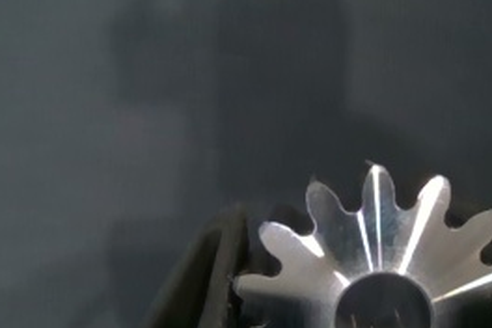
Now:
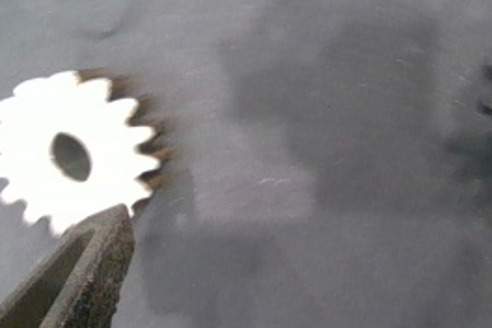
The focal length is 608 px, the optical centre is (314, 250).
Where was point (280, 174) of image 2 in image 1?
out of view
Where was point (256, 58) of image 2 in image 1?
out of view
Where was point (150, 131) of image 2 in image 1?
out of view
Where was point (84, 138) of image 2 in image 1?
out of view
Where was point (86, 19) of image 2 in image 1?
out of view
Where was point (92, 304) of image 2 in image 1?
on the gripper
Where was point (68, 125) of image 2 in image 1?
out of view
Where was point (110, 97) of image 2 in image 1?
out of view
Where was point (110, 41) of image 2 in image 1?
out of view
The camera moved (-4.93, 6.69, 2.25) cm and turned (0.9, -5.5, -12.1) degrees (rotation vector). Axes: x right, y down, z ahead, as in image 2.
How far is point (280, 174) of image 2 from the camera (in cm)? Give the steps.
Same point in image 1: out of view, so can't triangulate
Estimated depth ≈ 17.8 cm
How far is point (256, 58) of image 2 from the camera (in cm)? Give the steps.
Same point in image 1: out of view, so can't triangulate
Estimated depth ≈ 16.8 cm
